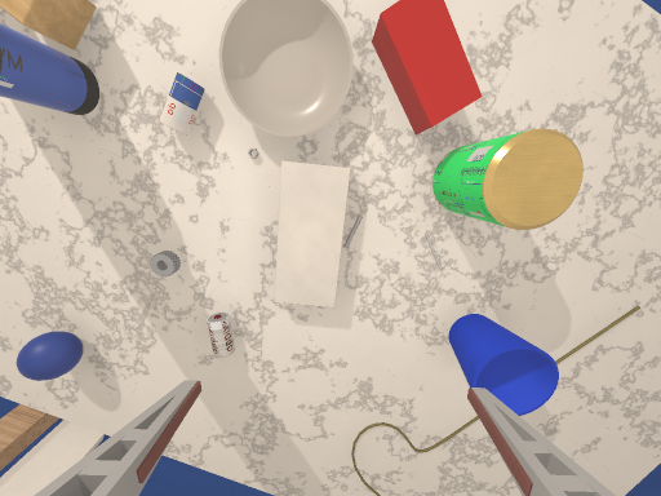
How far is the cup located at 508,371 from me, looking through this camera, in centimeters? Estimated at 31.6 cm.
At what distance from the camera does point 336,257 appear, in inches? Close to 11.7 in.
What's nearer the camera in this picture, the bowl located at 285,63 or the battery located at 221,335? The bowl, I think.
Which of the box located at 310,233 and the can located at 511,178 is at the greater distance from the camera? It would be the box.
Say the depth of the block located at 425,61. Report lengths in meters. Estimated at 0.229 m.
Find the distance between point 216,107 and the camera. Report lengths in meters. Approximately 0.281 m.
